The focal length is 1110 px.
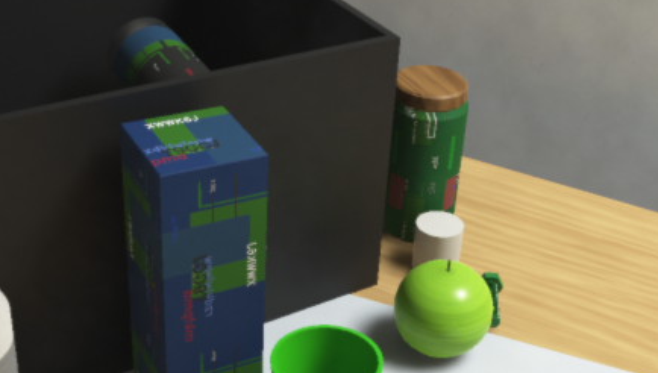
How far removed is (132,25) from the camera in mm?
953

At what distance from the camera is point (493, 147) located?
1292mm

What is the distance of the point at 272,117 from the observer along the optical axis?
0.771m

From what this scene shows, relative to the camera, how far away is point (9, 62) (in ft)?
3.192

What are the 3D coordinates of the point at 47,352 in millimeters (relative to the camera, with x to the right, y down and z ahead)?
(-188, 112, 760)

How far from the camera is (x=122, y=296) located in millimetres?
773

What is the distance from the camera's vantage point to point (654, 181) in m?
1.215

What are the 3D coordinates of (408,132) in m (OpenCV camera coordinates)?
(0.065, -0.044, 0.912)

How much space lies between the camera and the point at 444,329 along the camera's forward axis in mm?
797

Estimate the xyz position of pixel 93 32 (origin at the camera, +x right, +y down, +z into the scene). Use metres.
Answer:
(-0.206, -0.134, 1.002)

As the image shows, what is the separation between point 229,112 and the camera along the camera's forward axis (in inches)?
29.51

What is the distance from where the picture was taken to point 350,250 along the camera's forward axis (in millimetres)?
878
